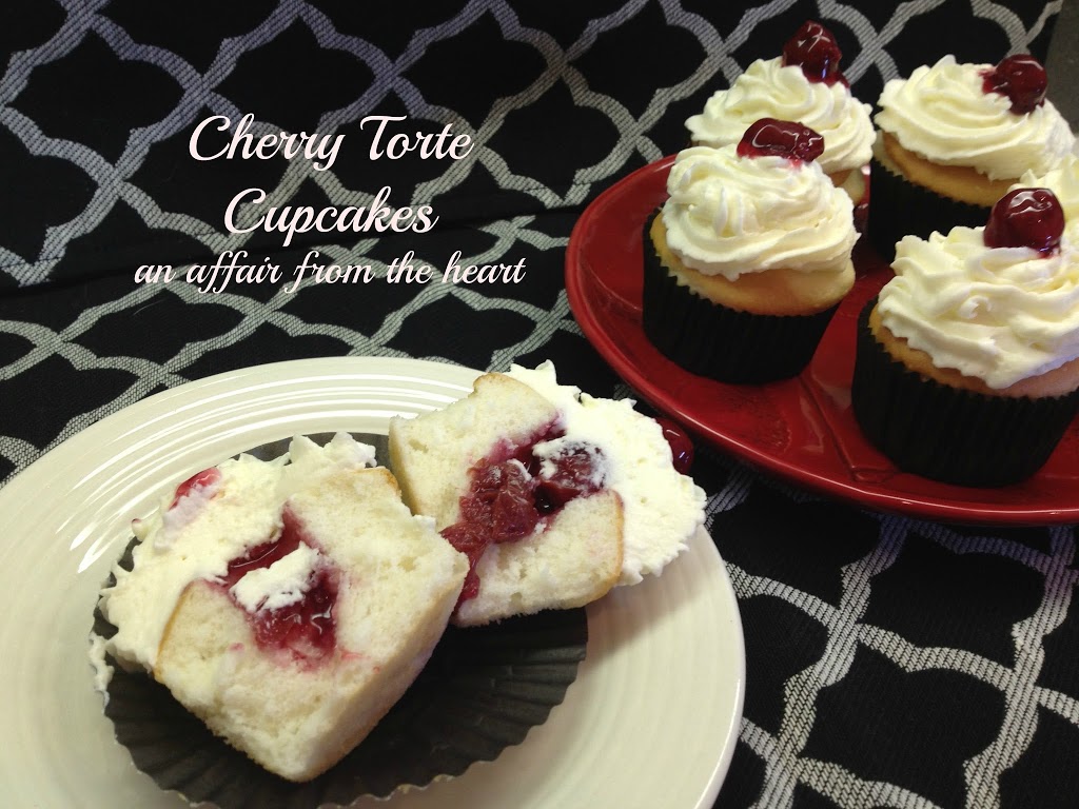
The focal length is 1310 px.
- i need the depth for the cupcake cut in half at pixel [287, 602]
Use centimetres.
- 28.2 cm
- Work out how far the white frosting swirl at pixel [756, 215] is from the camera's viewpoint. Use centimetres.
- 37.7 cm
- Compute the depth of the cupcake half with cherry filling at pixel [545, 492] in camera coordinates. Use centimetres.
- 31.0 cm
